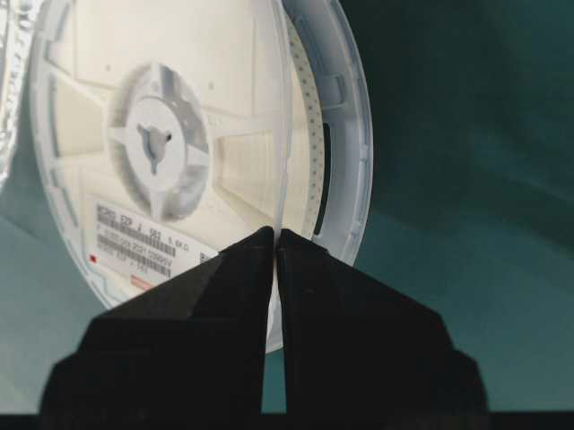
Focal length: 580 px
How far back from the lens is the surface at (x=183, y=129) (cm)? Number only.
20.2
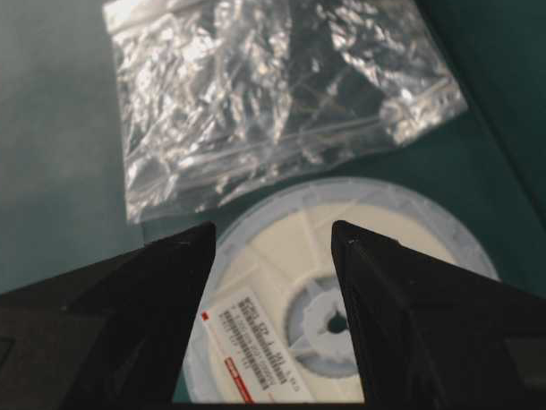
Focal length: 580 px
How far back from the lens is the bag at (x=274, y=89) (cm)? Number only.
38.8
